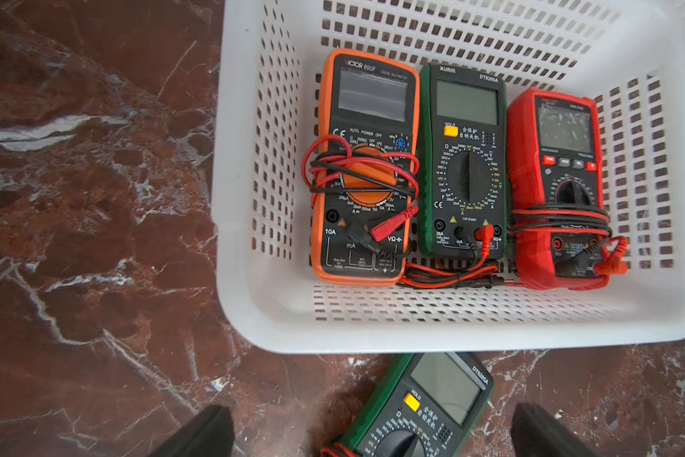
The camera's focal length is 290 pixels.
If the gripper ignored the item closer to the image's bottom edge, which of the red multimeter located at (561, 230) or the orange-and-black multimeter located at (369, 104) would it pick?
the orange-and-black multimeter
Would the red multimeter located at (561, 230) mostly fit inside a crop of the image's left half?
no
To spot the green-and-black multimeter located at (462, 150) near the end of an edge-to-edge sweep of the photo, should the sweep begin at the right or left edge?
left
